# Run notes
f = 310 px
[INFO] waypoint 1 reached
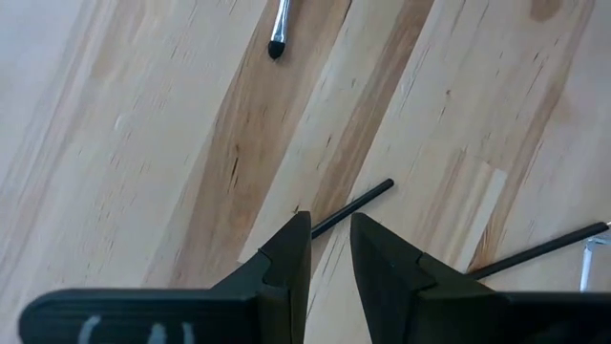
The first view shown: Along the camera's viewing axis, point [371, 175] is 7.2 in out.
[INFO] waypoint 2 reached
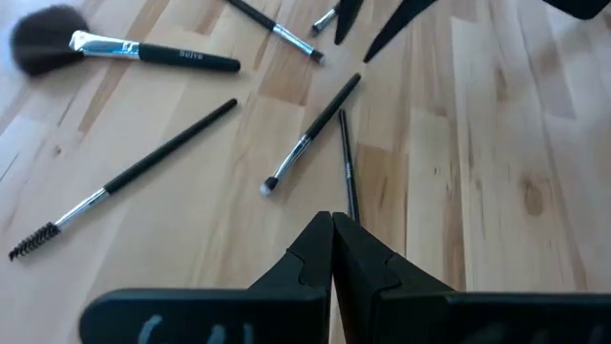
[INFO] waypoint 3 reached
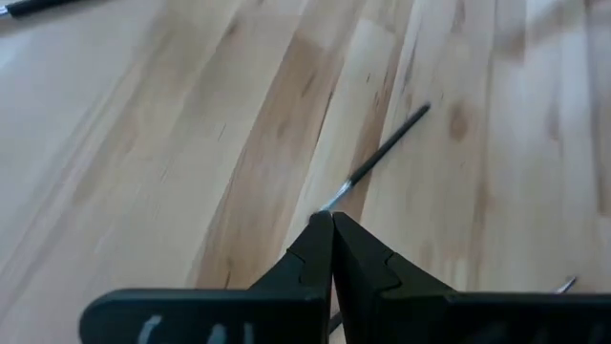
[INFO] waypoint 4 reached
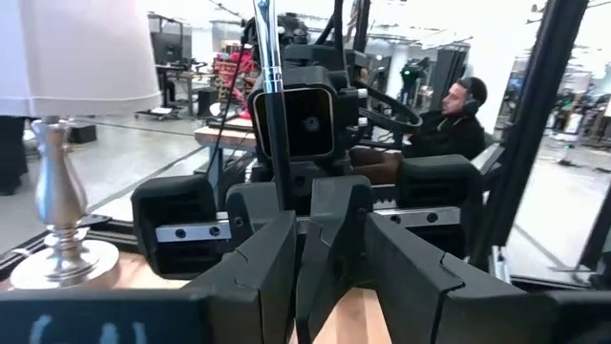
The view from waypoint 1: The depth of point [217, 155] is 6.8 in.
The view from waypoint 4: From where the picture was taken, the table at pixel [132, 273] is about 19.4 in away.
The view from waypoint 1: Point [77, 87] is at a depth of 6.5 in.
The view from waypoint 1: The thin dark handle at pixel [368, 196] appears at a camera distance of 7.1 in.
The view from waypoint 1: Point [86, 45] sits 6.5 in from the camera.
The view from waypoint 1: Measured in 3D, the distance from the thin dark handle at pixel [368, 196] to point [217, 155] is 3.5 in.
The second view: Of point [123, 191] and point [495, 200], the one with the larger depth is point [495, 200].
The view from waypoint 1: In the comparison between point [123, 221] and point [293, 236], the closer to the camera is point [293, 236].
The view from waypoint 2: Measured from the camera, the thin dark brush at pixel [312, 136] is 9.0 in away.
